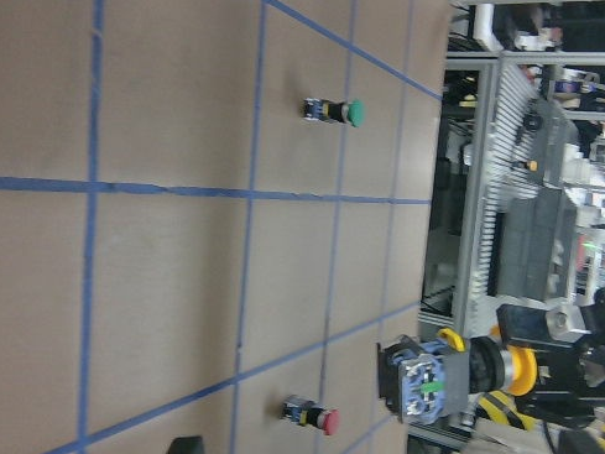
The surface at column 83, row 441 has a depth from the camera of 55.5 centimetres.
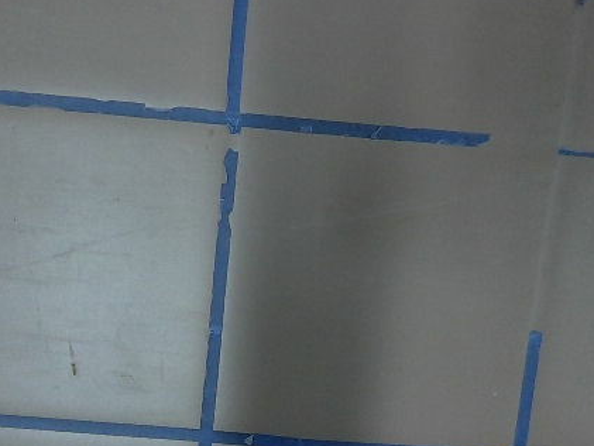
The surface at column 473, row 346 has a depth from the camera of 50.5 centimetres.
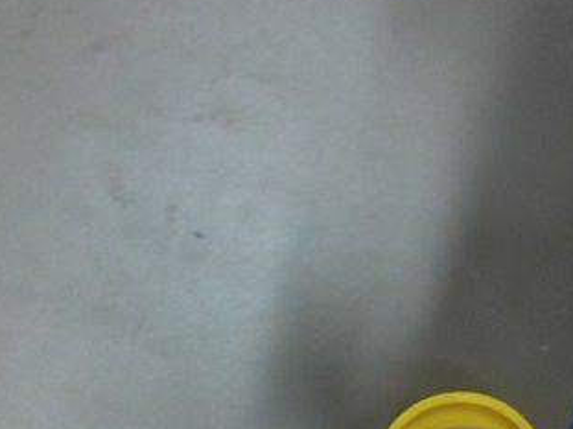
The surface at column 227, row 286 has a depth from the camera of 19.4 centimetres.
